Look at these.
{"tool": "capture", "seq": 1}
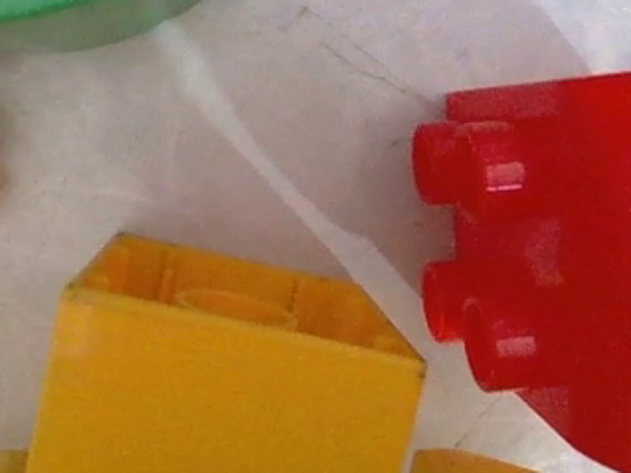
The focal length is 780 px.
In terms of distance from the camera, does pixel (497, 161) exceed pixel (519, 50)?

No

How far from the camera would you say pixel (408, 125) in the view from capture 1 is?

0.095 m

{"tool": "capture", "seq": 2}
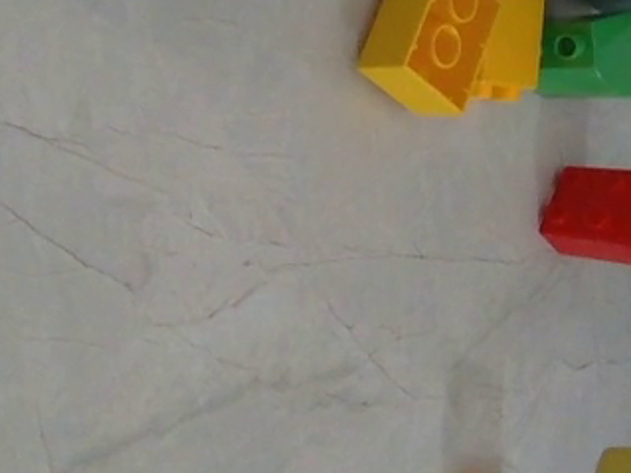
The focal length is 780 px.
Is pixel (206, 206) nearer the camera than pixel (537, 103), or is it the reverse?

Pixel (206, 206)

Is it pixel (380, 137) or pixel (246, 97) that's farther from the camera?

Pixel (380, 137)

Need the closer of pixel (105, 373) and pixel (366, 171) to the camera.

Pixel (105, 373)

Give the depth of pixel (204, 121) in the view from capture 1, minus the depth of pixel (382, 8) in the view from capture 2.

-0.150 m

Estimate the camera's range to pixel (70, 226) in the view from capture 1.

0.092 m

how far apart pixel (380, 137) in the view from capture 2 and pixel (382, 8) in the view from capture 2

0.041 m

